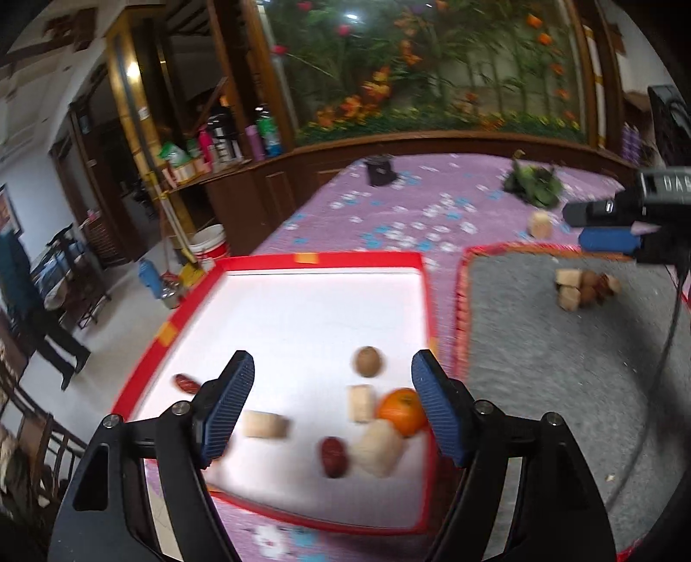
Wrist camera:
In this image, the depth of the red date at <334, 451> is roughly 13.8 cm.
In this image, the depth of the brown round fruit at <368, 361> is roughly 18.9 cm.
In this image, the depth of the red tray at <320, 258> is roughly 30.9 cm.
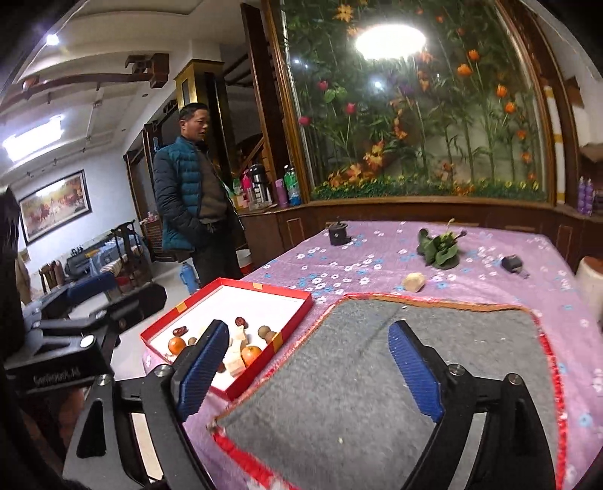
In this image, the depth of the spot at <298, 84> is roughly 140.2 cm.
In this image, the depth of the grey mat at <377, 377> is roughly 26.8 cm.
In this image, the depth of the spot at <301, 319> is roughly 42.2 cm.
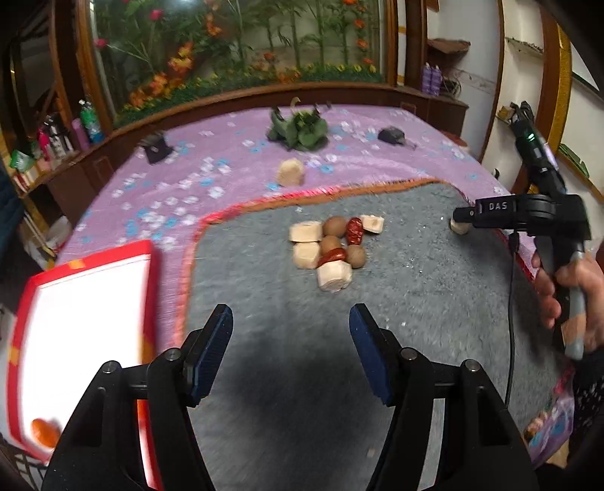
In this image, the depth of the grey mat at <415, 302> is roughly 18.6 cm.
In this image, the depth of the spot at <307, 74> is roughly 108.3 cm.
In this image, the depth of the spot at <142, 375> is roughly 6.4 cm.
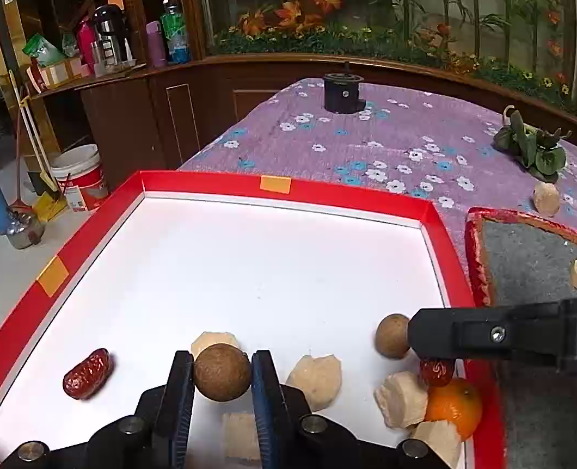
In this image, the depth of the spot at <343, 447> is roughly 6.5 cm.
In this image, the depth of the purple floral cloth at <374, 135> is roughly 45.6 cm.
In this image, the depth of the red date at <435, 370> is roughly 11.6 cm.
